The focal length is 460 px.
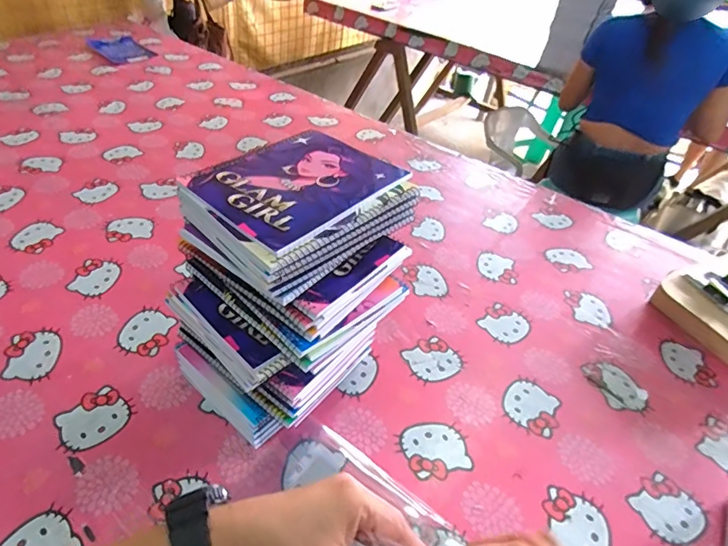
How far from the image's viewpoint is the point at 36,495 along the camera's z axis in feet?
1.560

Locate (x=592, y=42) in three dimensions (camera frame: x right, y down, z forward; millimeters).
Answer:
(688, -699, 1461)

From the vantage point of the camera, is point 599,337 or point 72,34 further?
point 72,34

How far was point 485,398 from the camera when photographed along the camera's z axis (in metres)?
0.654

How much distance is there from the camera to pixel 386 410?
24.41 inches

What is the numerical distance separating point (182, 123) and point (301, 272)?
928 mm

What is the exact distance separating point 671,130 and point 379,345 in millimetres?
1292

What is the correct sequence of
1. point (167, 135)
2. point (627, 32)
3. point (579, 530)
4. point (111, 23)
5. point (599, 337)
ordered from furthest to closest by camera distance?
1. point (111, 23)
2. point (627, 32)
3. point (167, 135)
4. point (599, 337)
5. point (579, 530)

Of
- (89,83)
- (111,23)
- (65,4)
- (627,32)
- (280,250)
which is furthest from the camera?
(111,23)

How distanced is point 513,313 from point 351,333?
0.406 metres

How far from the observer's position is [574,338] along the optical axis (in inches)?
30.15

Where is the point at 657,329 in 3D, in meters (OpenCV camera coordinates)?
(0.484, 0.094, 0.806)

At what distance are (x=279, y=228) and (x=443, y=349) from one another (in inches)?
15.24

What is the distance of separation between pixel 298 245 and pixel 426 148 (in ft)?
2.905

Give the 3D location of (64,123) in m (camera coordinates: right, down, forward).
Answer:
(-0.715, -0.358, 1.059)

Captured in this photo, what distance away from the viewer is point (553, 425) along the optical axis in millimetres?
640

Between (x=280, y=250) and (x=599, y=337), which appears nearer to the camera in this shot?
(x=280, y=250)

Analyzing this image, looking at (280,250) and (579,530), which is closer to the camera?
(280,250)

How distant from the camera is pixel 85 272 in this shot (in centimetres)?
72.8

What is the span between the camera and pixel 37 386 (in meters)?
0.571

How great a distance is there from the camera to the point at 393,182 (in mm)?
492

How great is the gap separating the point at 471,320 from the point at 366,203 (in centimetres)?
38.1

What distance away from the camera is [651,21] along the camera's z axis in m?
1.366
